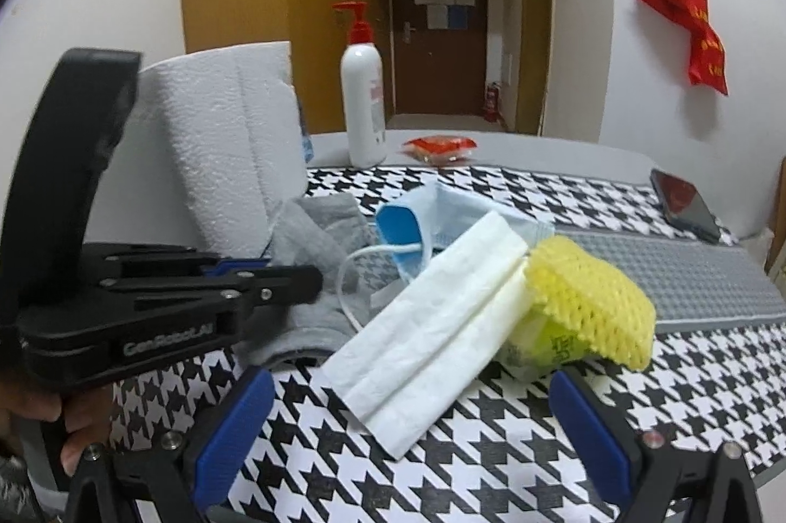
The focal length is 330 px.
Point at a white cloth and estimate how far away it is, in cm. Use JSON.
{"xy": [417, 355], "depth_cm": 13.9}
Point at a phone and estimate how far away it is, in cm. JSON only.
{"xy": [685, 211], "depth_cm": 27.8}
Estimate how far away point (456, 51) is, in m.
3.060
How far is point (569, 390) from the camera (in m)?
0.093
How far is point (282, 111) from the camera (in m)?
0.252
